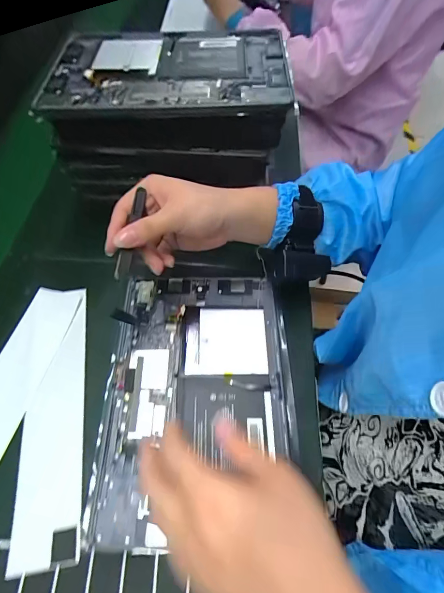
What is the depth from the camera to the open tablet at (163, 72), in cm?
36.6
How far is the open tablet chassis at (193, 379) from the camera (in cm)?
33.4
